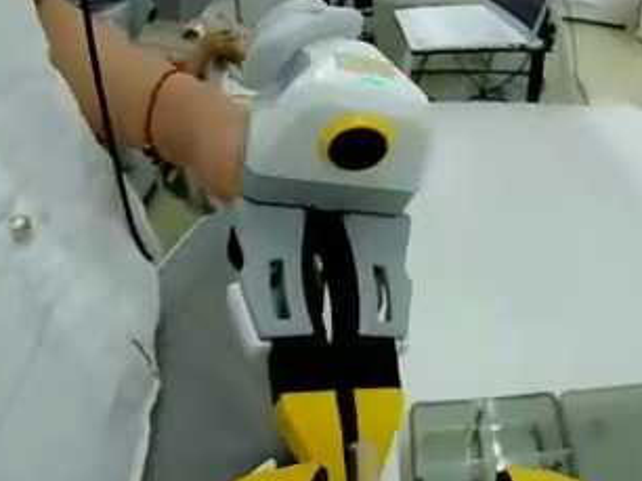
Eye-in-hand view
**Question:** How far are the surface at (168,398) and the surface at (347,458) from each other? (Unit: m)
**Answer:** 0.183 meters.

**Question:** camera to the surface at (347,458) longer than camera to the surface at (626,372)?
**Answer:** No.

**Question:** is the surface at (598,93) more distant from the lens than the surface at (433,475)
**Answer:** Yes.

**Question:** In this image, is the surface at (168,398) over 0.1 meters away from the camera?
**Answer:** Yes.

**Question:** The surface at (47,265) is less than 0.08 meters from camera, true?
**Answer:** No.

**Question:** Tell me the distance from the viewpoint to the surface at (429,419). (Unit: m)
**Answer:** 0.316 meters.

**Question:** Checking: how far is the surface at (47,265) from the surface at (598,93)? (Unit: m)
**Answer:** 3.250 meters.

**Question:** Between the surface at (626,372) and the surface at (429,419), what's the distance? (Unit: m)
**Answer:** 0.205 meters.

